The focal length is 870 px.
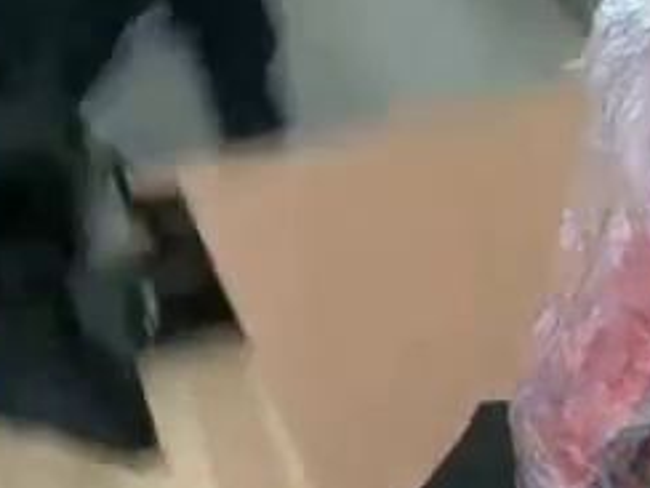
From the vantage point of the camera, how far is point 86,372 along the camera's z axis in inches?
13.20

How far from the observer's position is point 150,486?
0.524 m

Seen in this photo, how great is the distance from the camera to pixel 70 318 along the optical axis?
13.80 inches

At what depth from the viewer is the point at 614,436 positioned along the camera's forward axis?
66 millimetres

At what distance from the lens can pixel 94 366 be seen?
1.113 ft

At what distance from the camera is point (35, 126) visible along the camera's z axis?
33.9cm

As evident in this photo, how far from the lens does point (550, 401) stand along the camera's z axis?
75 mm

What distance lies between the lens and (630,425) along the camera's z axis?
6.5cm

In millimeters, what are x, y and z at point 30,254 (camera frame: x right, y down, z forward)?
(-112, 5, 361)

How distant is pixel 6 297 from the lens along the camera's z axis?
349 mm

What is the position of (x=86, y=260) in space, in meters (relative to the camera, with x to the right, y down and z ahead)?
(-0.092, 0.007, 0.364)

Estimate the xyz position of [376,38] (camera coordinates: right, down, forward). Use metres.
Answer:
(0.072, -0.265, 1.150)
